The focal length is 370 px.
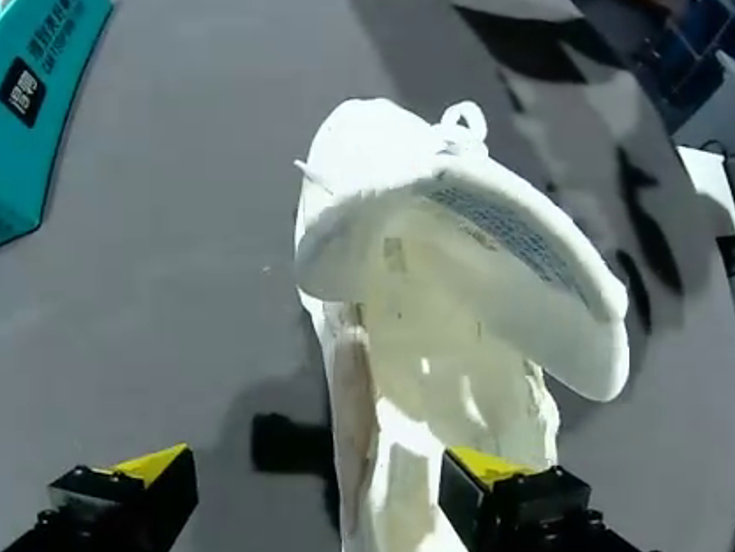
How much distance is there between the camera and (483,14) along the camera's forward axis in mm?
312

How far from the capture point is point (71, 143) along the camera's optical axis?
24.6cm

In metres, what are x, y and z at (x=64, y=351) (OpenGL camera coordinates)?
(-0.209, -0.047, -0.192)

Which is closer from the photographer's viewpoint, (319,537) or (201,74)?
(319,537)

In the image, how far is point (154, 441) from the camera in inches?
7.07

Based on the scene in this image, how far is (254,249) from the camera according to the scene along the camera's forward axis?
219mm

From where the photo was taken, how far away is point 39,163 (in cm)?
21.7

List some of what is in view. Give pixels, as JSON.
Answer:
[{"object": "shoe", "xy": [452, 300]}]

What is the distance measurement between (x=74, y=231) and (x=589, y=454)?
396 mm

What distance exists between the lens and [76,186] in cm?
23.1

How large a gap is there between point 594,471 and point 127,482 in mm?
252

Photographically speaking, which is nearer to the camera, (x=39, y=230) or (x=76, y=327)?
(x=76, y=327)

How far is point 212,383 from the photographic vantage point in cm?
19.3

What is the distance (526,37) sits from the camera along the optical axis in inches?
11.96

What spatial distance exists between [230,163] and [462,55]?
22.0 cm

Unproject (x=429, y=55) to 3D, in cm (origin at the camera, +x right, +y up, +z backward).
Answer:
(5.7, 19.2, -28.1)

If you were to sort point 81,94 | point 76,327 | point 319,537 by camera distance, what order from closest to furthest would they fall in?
point 319,537 → point 76,327 → point 81,94

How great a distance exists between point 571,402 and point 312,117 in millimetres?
259
